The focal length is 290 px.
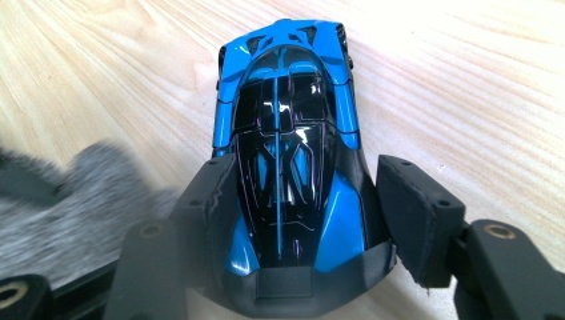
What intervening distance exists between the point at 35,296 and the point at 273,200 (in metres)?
0.056

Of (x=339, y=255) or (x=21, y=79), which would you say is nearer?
(x=339, y=255)

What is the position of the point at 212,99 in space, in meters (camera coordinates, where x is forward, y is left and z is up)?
(0.173, 0.041, 0.036)

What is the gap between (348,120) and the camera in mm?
99

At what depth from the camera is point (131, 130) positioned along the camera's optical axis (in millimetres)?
174

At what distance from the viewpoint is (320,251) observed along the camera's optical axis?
80 millimetres

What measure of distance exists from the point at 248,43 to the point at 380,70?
7.3 centimetres

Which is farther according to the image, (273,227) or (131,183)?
(131,183)

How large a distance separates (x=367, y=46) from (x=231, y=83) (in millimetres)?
89

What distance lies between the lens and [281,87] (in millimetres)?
102

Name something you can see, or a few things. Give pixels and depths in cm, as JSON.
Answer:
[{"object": "glossy blue-and-black toy car", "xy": [287, 166], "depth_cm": 9.0}]

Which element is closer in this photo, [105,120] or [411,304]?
[411,304]

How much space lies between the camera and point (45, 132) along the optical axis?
18.8cm

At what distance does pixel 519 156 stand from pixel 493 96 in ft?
0.108

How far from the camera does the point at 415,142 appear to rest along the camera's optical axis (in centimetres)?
13.5

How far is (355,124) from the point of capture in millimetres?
98

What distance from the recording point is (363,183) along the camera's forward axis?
89 millimetres

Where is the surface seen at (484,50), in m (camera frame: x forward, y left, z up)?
(0.152, -0.107, 0.058)
